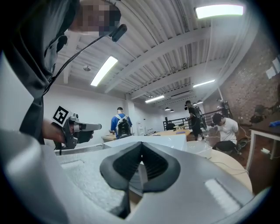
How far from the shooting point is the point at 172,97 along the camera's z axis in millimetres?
4439

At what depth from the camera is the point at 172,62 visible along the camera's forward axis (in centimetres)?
185.9

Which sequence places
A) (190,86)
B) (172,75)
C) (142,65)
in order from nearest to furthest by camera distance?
1. (142,65)
2. (172,75)
3. (190,86)

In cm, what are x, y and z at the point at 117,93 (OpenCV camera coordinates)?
(-131.5, -91.4, 329.7)

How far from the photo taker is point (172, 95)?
4387 mm

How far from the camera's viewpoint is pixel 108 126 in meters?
2.67

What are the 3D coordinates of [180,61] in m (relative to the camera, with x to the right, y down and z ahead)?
(1.335, -1.715, 1.813)

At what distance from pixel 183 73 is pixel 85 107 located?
4052 millimetres

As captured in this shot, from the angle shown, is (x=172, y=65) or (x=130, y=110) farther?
(x=130, y=110)

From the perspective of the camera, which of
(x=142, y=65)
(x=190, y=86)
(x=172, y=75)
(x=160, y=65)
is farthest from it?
(x=190, y=86)

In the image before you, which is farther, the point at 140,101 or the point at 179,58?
the point at 140,101

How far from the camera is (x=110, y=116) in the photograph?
282.1 cm

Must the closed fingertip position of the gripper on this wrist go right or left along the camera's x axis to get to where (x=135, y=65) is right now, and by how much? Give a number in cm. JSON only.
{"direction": "left", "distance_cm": 17.6}

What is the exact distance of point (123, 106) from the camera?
11.640 feet

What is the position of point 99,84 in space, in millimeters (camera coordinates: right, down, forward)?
(-1812, -1144, 2456)

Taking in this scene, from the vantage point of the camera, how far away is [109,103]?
9.464 ft

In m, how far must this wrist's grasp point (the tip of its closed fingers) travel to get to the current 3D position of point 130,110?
3.66

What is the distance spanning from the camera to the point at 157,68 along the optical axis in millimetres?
2118

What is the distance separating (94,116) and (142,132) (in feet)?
9.11

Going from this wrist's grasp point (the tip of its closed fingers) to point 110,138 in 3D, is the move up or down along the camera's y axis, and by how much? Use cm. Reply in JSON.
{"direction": "down", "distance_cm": 86.0}

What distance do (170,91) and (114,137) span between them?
13.749 feet

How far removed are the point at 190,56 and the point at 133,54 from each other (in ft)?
6.10

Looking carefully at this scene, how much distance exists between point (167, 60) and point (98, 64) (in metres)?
2.17

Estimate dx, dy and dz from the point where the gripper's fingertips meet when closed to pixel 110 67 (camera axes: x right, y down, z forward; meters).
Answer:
(-0.666, -0.997, 1.094)

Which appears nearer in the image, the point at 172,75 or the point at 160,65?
the point at 160,65

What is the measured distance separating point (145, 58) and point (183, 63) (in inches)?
61.25

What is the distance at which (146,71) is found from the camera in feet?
7.41
